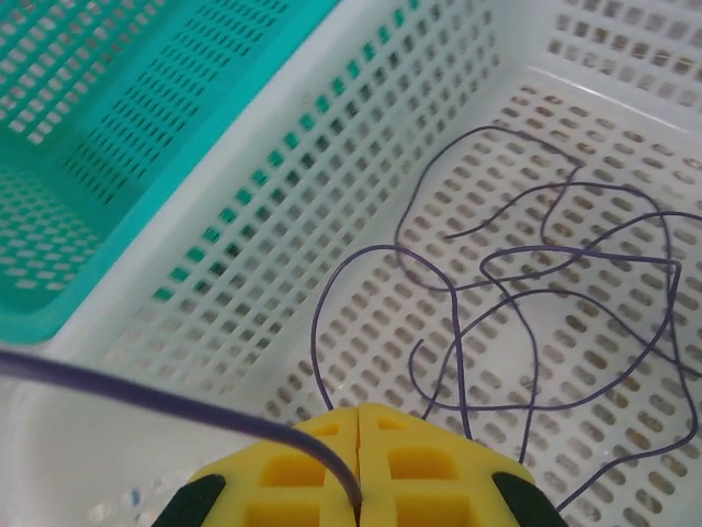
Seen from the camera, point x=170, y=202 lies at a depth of 17 cm.
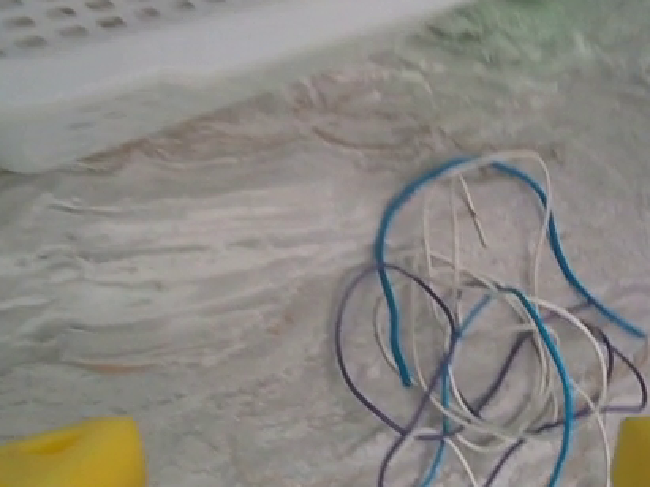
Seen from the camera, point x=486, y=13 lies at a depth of 35 cm.
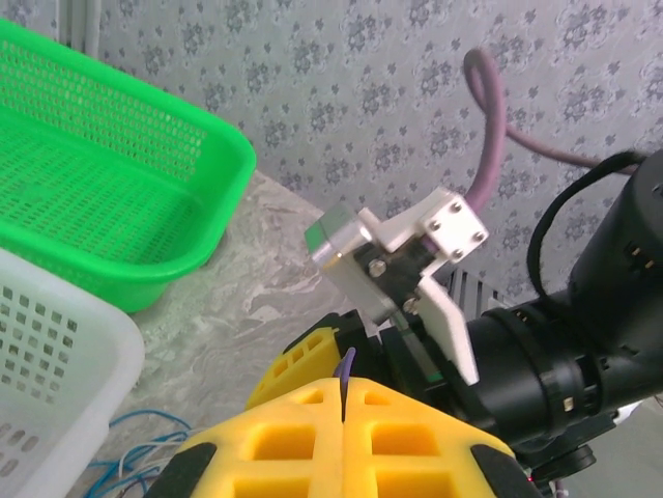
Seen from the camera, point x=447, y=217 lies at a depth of 13 cm.
